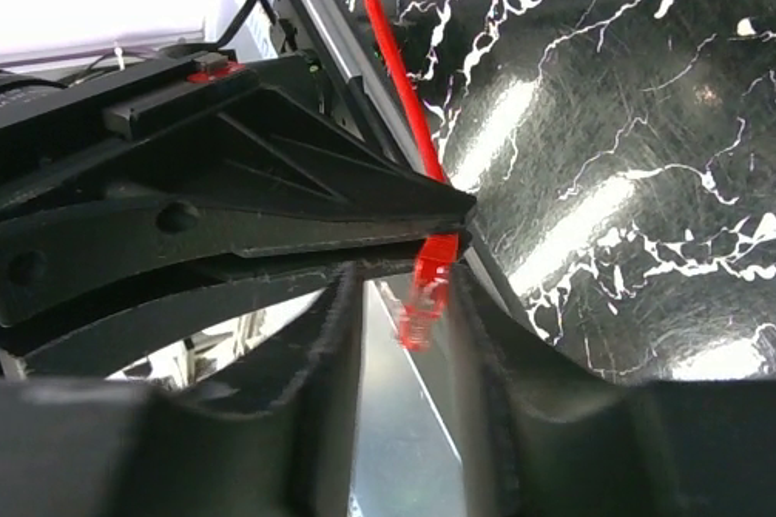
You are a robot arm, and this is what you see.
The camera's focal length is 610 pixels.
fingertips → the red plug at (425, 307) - 1.0 centimetres
